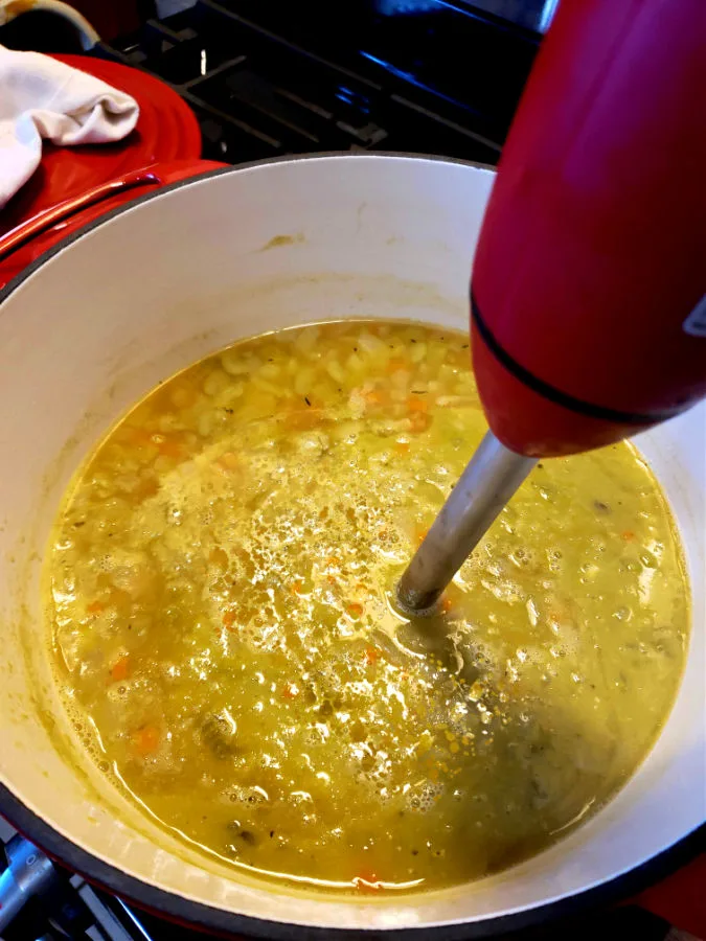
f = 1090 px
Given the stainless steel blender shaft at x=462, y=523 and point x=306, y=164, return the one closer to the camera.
the stainless steel blender shaft at x=462, y=523
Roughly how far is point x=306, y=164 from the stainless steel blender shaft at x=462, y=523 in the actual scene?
28.8 cm
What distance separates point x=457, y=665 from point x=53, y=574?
22.9 cm
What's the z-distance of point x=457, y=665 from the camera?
57.1 cm
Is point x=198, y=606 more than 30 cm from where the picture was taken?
yes
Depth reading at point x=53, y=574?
60.8 cm
